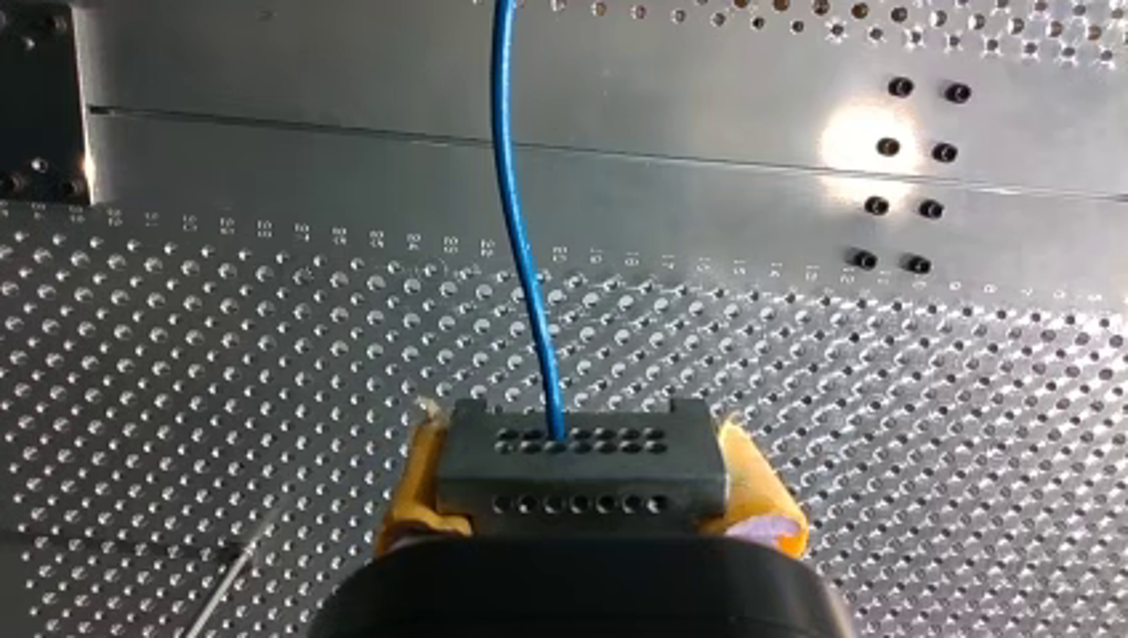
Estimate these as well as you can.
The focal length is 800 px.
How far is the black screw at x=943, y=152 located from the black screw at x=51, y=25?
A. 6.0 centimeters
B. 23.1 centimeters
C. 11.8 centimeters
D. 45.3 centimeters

D

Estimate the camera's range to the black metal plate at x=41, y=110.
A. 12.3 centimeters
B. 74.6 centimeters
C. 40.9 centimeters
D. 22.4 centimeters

C

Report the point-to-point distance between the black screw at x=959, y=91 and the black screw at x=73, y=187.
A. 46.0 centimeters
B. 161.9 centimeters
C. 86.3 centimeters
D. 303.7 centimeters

A

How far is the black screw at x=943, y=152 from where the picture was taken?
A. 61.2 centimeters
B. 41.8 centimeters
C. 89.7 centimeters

B

